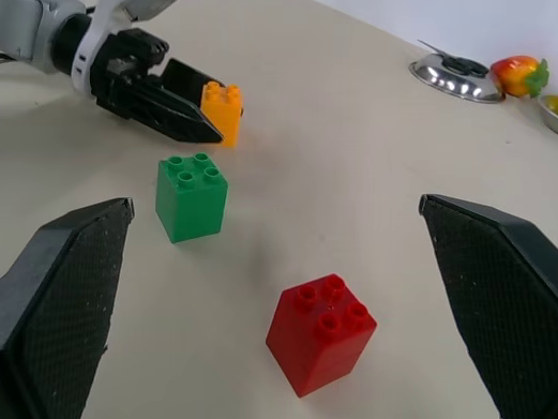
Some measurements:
Turn the image upside down: which of the red cube located at (321, 332) or the green cube located at (192, 197) would now appear lower?
the green cube
Starting at the red cube located at (321, 332) and applying the offset to the green cube located at (192, 197) twice, on which side of the green cube located at (192, 197) do you land, right or left?
left
When pixel columns are numbered from the left, which object has the smaller column index, the green cube located at (192, 197) or the red cube located at (321, 332)?
the green cube
